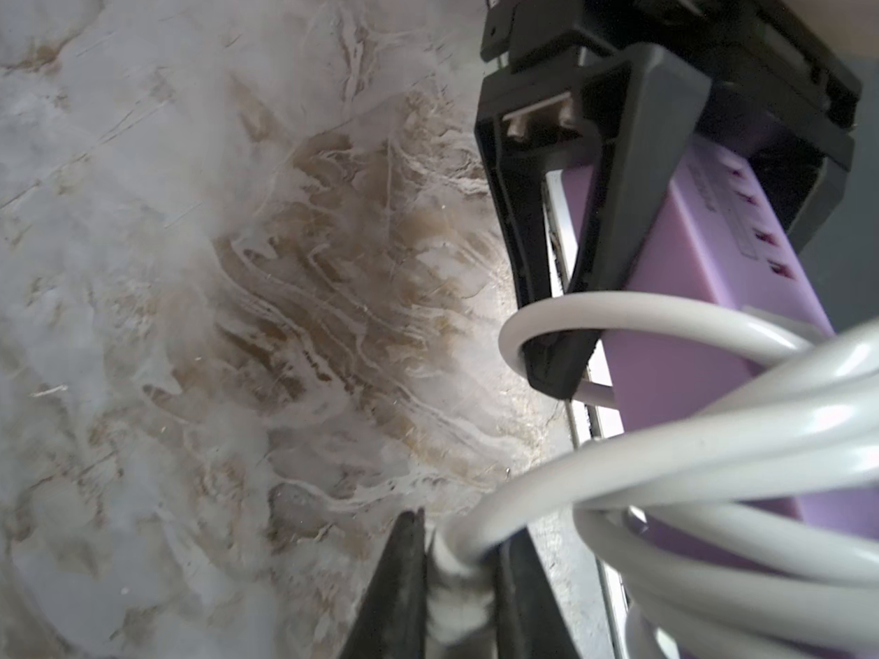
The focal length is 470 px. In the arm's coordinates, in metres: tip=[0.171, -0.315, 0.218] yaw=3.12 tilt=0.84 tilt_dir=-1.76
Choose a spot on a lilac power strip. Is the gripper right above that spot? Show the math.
Lilac power strip: pixel (715, 254)
Going straight down, the gripper lands at: (463, 537)
Error right in the picture: about 0.053 m
Error up in the picture: about 0.053 m
Picture right, in the arm's axes = (cos(yaw), sin(yaw)) = (cos(3.12), sin(3.12)) = (-1.000, 0.022)
Picture up, in the arm's axes = (-sin(yaw), cos(yaw)) = (-0.022, -1.000)
Move = error right * picture right + error up * picture up = 0.053 * (-1.000, 0.022) + 0.053 * (-0.022, -1.000) = (-0.054, -0.052) m
Goal = tip + move = (0.171, -0.315) + (-0.054, -0.052) = (0.117, -0.367) m
Distance to move = sqrt((-0.054)^2 + (-0.052)^2) = 0.075 m
Lined up (within 0.02 m)? 0.075 >= 0.02, so no
